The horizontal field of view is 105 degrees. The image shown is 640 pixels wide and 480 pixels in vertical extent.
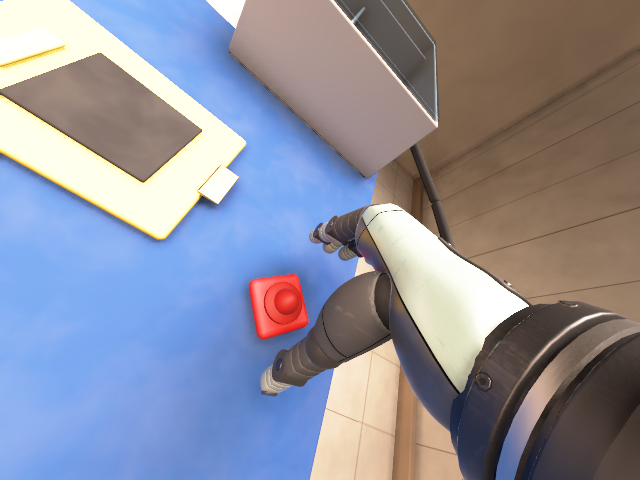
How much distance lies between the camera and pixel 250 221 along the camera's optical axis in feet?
0.78

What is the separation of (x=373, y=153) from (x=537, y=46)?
1.85 meters

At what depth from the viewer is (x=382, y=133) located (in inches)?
12.93

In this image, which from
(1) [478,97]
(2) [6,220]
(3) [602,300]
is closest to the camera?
(2) [6,220]

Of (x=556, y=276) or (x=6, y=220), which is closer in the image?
(x=6, y=220)

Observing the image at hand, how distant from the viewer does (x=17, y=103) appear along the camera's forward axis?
0.510 feet

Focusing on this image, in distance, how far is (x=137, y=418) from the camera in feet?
0.47

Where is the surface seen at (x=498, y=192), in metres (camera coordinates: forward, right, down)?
(1.495, 1.083, -0.288)

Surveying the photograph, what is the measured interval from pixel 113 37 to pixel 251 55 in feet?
0.45

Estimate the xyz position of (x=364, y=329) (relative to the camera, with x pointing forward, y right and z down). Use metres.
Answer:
(0.097, 0.018, 0.035)

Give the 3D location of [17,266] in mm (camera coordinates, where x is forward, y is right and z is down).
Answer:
(138, -169, 15)

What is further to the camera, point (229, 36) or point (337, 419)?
point (337, 419)

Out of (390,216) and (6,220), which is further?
(6,220)

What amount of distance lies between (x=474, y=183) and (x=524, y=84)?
643 mm

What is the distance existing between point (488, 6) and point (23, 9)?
195.9cm

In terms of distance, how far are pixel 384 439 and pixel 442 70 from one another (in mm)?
2112

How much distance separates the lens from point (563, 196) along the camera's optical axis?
118.3cm

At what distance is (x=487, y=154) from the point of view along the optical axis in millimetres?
1758

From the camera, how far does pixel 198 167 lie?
0.711 feet

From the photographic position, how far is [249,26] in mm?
278

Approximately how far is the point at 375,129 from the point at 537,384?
33.0 centimetres

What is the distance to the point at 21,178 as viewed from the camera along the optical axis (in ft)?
0.50

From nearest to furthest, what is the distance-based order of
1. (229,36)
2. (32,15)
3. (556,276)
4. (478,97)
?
1. (32,15)
2. (229,36)
3. (556,276)
4. (478,97)
